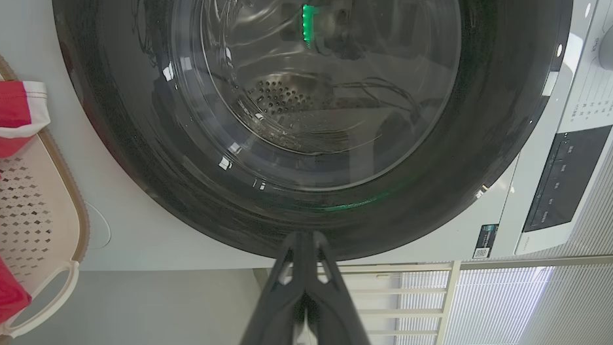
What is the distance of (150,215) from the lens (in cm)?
47.4

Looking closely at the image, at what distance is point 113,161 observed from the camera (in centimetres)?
45.0

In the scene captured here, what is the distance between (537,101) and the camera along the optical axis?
1.136 ft

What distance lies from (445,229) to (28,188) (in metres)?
0.629

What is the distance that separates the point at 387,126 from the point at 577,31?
0.280 metres

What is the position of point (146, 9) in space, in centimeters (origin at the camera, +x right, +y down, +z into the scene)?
(-17.8, -18.1, 37.0)

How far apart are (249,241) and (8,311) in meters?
0.288

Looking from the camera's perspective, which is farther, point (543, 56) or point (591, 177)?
point (591, 177)

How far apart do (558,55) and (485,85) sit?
7.2cm

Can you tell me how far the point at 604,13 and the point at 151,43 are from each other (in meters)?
0.579

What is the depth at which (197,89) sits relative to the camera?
42.5 centimetres

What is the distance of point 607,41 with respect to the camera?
0.421m

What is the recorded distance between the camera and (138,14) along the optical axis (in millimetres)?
366

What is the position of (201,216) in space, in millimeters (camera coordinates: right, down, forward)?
(-143, 60, 431)

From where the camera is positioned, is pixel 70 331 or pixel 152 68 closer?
pixel 152 68

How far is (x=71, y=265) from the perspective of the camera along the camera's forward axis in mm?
432

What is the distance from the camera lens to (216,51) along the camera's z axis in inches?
16.15

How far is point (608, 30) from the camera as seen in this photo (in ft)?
1.376

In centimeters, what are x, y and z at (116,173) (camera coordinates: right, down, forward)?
(-27.2, 0.2, 45.7)

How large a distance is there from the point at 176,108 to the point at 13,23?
0.226m
